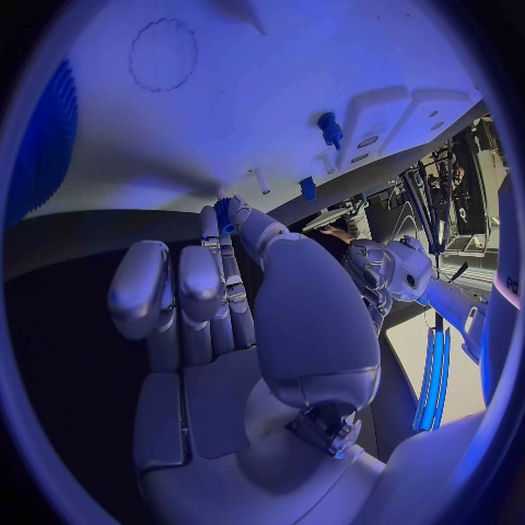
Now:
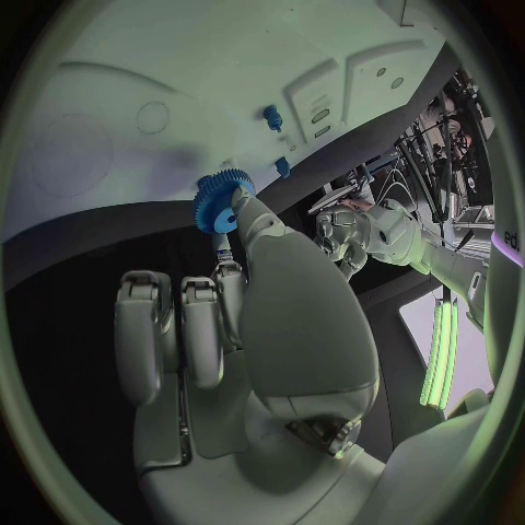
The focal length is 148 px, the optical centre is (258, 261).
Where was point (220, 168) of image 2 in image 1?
[243, 179]
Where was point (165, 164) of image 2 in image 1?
[171, 156]
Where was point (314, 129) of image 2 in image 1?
[355, 154]
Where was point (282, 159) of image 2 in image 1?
[309, 179]
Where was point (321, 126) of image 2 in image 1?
[362, 152]
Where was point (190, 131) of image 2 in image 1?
[224, 110]
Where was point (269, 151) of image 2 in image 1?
[301, 168]
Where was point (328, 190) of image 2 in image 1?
[324, 211]
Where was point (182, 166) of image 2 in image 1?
[194, 165]
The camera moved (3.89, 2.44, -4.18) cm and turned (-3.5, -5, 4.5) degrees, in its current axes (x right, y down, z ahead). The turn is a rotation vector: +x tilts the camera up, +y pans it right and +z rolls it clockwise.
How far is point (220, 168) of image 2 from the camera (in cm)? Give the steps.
Same point in image 1: (243, 179)
Lens distortion: too large to triangulate
Depth ~ 16.9 cm
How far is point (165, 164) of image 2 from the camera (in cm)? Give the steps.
Same point in image 1: (171, 156)
Lens distortion: too large to triangulate
Depth ~ 11.1 cm
